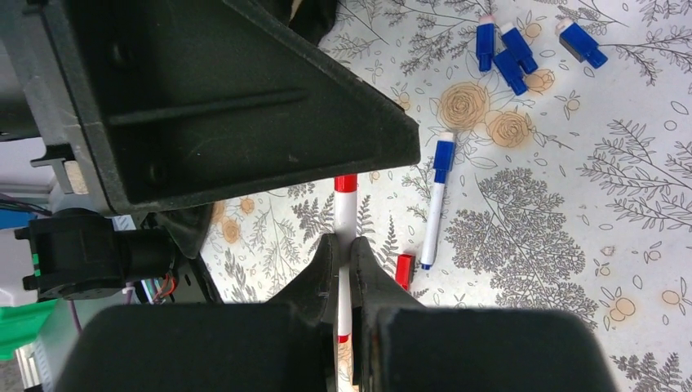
1. Now find how far point (472, 255) is from point (488, 17). (in centimetres)
Around 18.7 centimeters
2. Is the camera closer to point (76, 19) than to point (360, 198)? (yes/no)
Yes
3. I'd like to know how much farther point (206, 274) is than point (196, 165) from where the camera is. (in centimetres)
Around 32.9 centimeters
4. Would you say point (472, 255) lies more than 40 centimeters from where the camera is? (yes/no)
No
